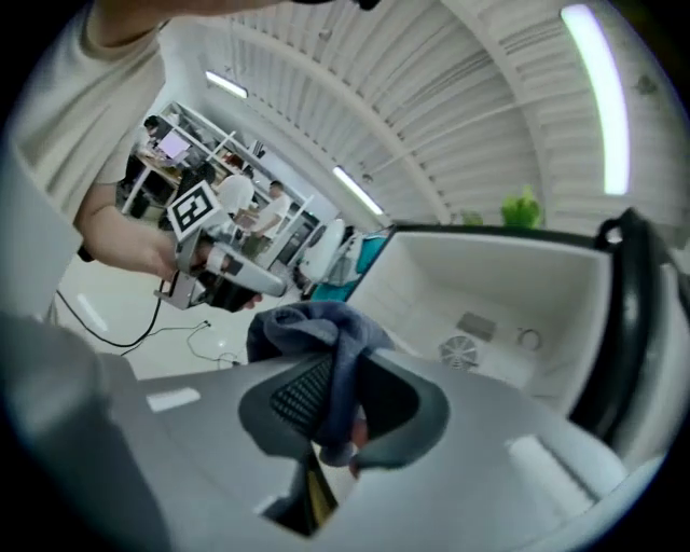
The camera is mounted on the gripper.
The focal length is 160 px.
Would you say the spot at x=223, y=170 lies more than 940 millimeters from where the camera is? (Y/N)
Y
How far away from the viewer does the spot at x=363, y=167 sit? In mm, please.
The spot at x=363, y=167 sits about 2745 millimeters away.
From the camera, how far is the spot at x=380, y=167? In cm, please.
Estimated at 237.2 centimeters.
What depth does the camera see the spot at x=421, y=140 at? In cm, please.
It's roughly 158.0 centimeters from the lens.
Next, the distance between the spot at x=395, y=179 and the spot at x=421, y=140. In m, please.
Somewhere around 0.917 meters.
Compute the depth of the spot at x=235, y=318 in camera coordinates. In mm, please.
It's about 1648 millimeters away.
